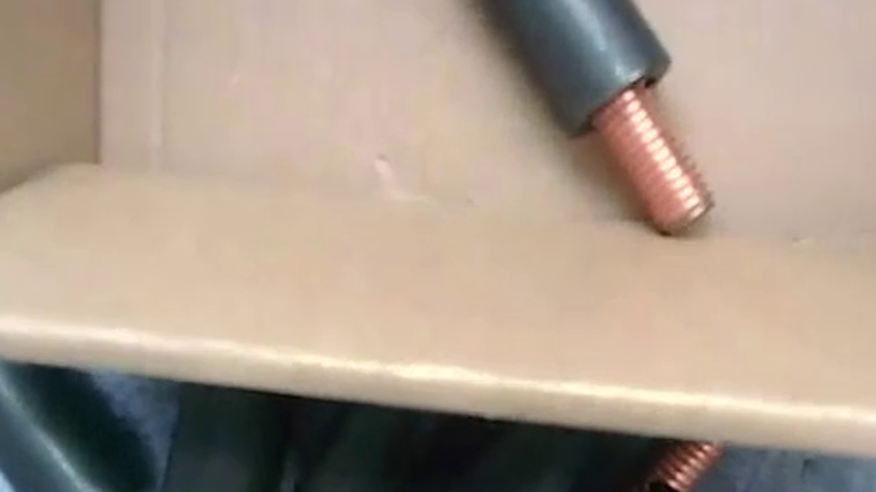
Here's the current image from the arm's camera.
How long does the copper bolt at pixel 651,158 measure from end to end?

2.0 cm.

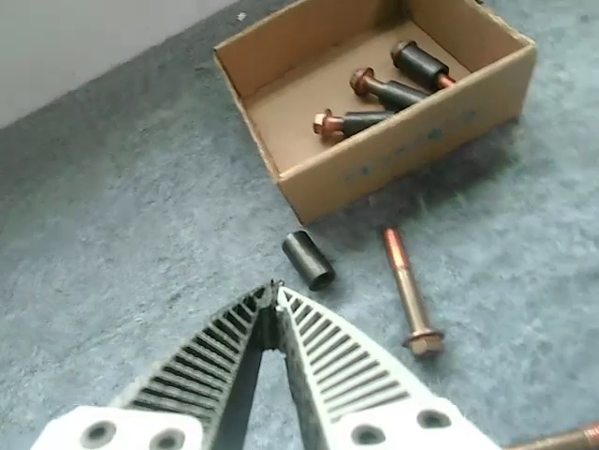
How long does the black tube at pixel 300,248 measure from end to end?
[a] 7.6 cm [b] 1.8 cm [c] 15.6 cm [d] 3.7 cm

d

